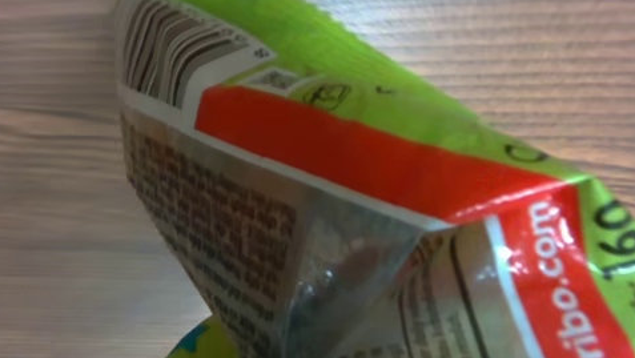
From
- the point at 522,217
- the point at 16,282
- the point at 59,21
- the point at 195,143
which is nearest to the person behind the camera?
the point at 522,217

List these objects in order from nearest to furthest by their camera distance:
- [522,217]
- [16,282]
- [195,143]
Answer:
1. [522,217]
2. [195,143]
3. [16,282]

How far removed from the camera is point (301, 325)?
0.238ft

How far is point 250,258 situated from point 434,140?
39 mm

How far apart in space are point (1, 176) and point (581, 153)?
1.077ft

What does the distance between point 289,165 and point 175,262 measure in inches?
7.83

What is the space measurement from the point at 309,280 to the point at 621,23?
26.0 cm

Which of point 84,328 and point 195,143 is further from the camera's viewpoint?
point 84,328

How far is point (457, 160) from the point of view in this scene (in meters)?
0.072

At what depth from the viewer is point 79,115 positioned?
219 mm

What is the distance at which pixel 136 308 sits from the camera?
0.845ft

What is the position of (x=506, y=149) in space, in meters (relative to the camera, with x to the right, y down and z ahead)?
(0.033, -0.005, 0.076)

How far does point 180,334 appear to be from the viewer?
0.267 m

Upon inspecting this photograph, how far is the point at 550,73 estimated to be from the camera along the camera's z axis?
0.246 meters

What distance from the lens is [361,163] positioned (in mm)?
74

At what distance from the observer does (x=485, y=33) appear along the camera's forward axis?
0.768 feet

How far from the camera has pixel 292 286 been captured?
0.074m

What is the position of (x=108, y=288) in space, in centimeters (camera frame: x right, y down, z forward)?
(-12.4, 6.5, 25.1)

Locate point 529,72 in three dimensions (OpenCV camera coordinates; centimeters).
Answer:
(11.7, -5.9, 24.4)

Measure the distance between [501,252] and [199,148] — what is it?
6.0 centimetres

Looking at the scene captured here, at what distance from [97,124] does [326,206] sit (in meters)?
0.192

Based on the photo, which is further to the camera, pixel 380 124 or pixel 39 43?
pixel 39 43

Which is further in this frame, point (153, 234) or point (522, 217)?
point (153, 234)
